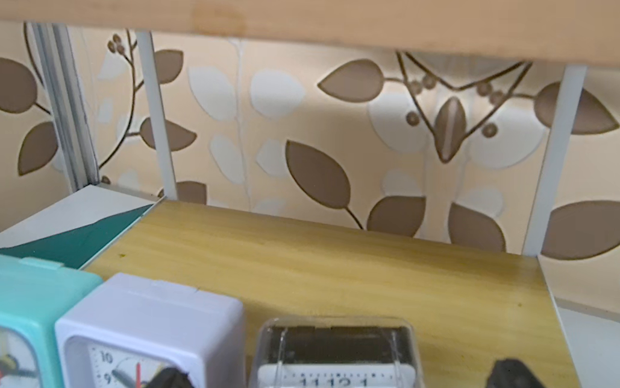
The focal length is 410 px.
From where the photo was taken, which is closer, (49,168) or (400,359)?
(400,359)

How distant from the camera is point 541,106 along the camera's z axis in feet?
1.341

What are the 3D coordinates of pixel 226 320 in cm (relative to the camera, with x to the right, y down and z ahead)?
(-3.0, 4.2, 15.5)

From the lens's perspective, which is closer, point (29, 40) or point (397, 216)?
point (397, 216)

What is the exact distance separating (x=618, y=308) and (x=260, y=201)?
0.478 meters

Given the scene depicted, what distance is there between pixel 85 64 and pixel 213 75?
0.235 m

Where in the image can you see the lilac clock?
(154, 356)

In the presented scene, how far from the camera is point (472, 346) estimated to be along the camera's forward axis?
0.213 meters

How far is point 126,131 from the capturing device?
26.20 inches

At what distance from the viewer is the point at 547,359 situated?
0.207 m

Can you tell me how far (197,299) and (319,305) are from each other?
9.4 centimetres

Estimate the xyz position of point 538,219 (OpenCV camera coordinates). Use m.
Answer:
(0.153, 0.015, 0.262)

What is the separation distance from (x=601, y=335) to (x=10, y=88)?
32.29 inches

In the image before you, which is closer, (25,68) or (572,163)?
(572,163)

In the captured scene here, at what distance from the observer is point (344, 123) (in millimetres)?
508

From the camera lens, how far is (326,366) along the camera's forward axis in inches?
5.71

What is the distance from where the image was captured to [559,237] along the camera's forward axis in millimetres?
464

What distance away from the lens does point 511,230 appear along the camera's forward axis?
0.480 meters
